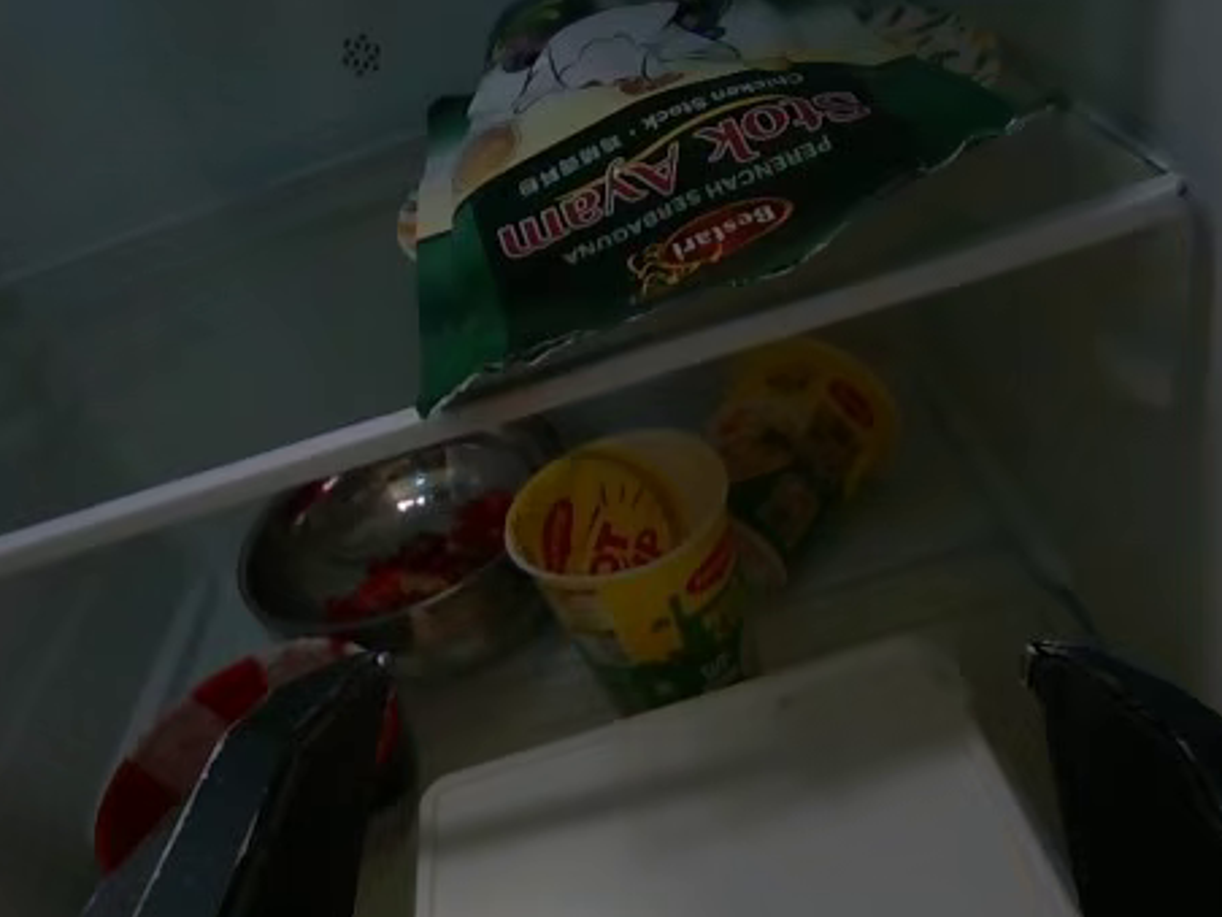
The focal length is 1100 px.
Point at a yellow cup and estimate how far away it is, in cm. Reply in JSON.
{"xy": [658, 623], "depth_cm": 40.5}
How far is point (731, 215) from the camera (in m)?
0.258
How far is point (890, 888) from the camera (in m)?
0.334
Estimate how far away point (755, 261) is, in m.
0.248
